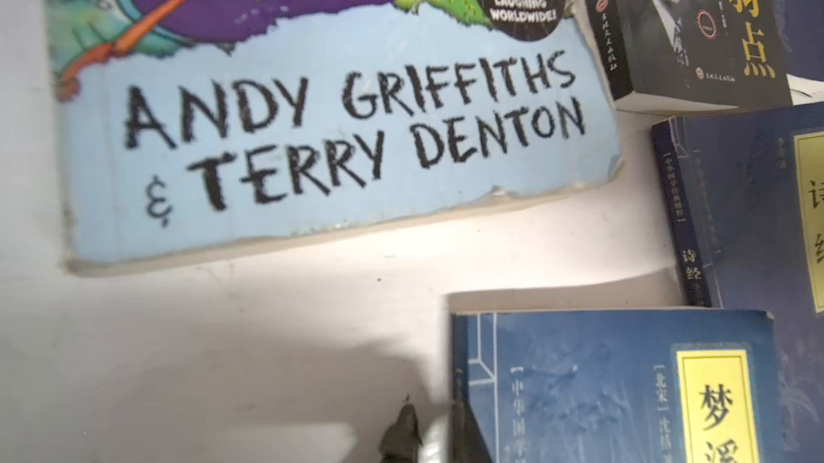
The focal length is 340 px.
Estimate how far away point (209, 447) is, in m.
0.08
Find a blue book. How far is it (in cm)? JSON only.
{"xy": [769, 174], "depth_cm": 17.7}
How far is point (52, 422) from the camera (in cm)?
6.8
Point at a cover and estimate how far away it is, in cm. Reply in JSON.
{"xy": [306, 82], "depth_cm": 7.8}
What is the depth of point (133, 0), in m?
0.07
